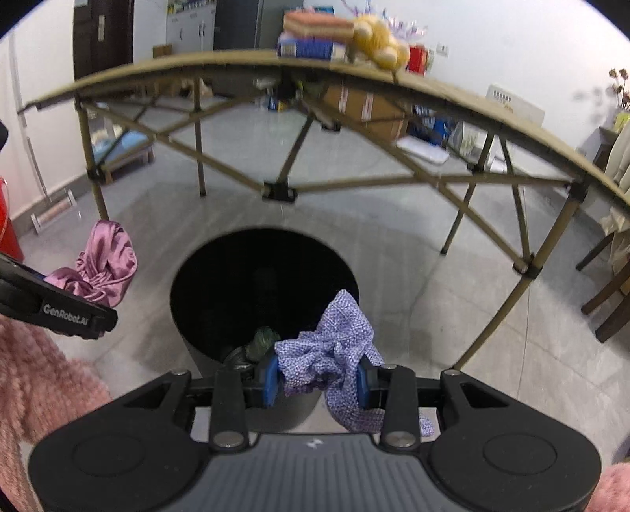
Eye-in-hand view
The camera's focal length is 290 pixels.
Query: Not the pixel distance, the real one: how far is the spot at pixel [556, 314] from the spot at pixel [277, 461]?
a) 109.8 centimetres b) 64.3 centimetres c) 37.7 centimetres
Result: a
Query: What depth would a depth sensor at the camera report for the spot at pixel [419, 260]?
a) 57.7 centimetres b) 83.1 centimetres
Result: b
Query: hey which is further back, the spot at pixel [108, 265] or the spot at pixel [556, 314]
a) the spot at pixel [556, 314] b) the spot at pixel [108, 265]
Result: a
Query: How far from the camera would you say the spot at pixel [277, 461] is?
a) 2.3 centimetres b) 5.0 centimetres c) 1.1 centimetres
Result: b
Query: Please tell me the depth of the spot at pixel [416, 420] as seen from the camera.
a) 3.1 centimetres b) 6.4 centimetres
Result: b
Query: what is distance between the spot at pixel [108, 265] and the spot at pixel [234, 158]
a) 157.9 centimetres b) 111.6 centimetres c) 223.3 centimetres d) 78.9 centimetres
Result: b
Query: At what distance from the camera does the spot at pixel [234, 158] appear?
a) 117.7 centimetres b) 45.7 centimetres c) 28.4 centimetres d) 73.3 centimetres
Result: a
